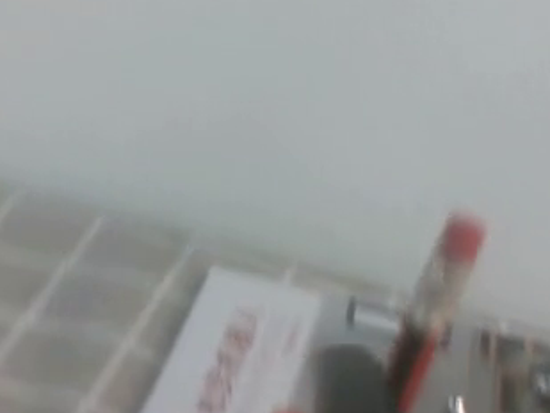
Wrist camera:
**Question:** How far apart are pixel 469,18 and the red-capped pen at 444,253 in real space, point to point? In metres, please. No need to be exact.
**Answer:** Roughly 0.11 m in a straight line.

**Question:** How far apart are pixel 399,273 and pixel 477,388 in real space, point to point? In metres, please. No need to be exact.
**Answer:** Roughly 0.08 m in a straight line.

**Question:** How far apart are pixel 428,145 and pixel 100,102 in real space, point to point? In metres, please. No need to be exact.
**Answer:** Roughly 0.16 m in a straight line.

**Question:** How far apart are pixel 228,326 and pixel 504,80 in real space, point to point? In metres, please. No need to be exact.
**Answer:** Roughly 0.15 m in a straight line.

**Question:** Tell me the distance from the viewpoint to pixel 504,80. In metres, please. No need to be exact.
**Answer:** Depth: 0.45 m.

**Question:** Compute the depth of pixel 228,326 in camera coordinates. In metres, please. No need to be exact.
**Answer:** About 0.46 m from the camera.

